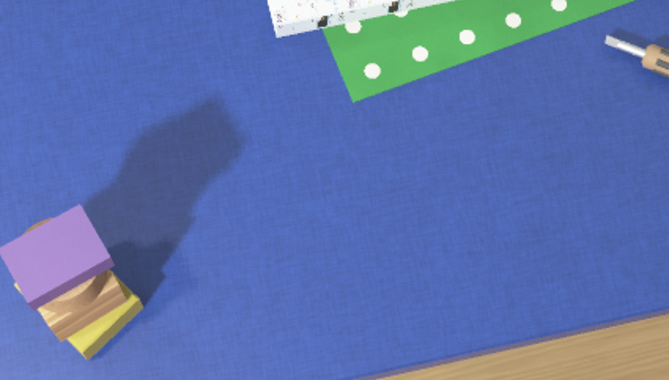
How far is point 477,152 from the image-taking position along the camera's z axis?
1.13m

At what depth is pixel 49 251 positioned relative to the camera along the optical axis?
958 millimetres

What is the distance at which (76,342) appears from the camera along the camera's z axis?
105.2 cm

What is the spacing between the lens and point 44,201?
111.4cm

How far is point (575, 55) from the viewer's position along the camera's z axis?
115.5cm

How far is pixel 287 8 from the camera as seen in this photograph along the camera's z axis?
113.3cm

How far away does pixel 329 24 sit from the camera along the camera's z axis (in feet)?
3.78
